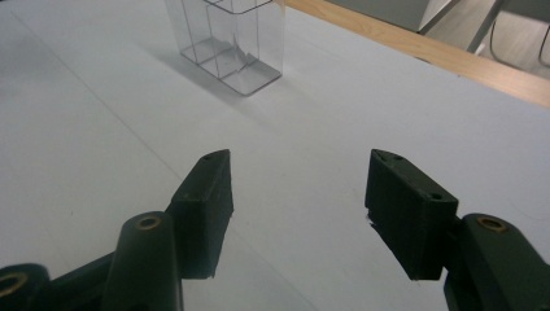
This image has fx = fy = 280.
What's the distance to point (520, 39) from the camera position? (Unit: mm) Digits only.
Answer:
1564
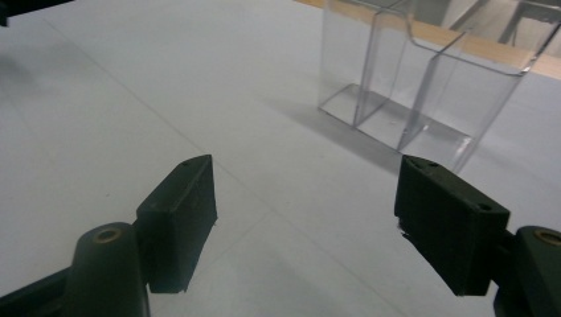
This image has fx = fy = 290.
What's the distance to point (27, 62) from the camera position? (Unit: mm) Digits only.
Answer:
351
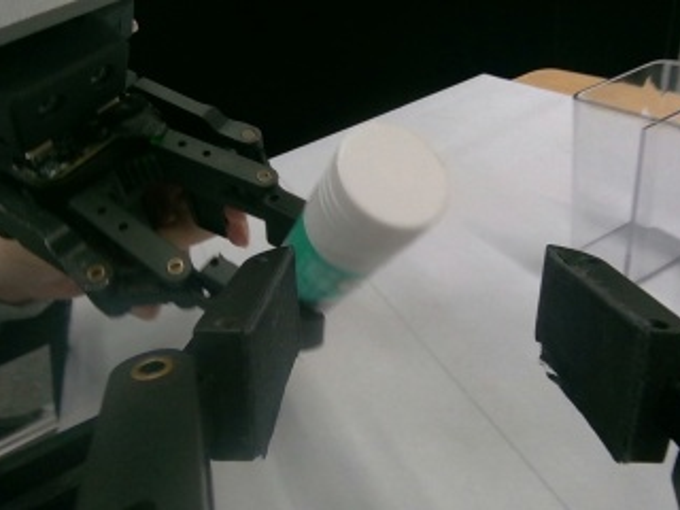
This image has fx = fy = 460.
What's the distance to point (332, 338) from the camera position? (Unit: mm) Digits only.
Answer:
274
